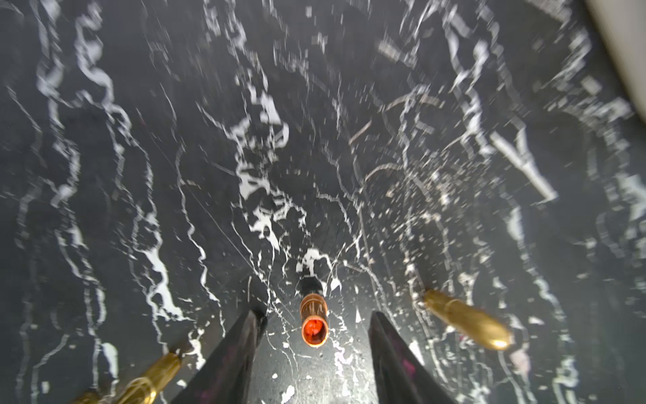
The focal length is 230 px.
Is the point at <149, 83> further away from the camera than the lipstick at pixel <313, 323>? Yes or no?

Yes

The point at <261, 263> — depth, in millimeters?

197 millimeters

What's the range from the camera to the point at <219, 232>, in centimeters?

19.9 centimeters

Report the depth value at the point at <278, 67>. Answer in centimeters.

21.8 centimeters

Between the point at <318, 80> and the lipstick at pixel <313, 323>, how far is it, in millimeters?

194 millimeters

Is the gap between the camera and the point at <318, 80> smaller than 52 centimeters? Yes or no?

Yes

